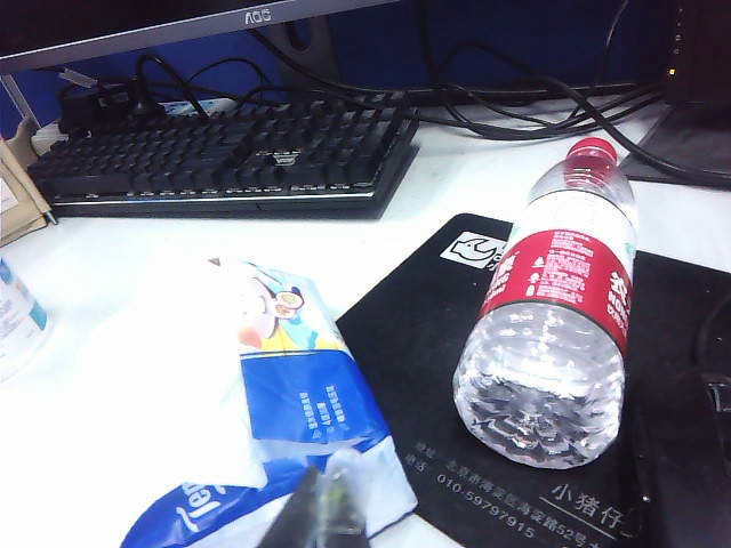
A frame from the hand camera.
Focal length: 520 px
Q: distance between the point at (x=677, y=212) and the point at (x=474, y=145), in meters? 0.190 m
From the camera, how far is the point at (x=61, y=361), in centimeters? 34.3 cm
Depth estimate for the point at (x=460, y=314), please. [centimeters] 29.8 cm
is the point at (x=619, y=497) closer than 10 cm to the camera no
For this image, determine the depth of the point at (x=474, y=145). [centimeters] 47.2 cm
